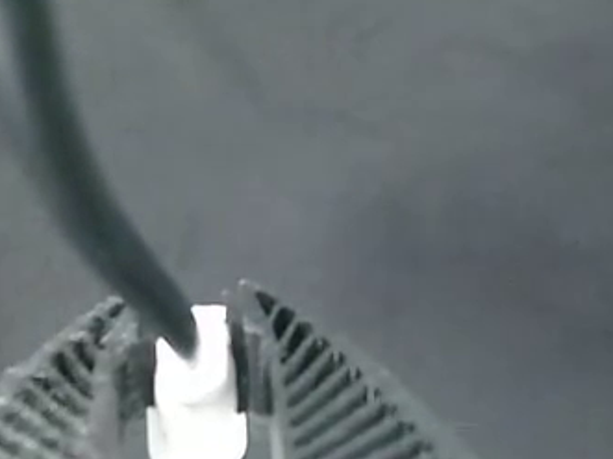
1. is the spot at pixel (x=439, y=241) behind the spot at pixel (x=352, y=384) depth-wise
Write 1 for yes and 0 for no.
1
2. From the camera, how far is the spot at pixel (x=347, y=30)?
238 millimetres.
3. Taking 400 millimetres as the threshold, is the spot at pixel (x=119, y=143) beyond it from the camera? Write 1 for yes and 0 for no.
0
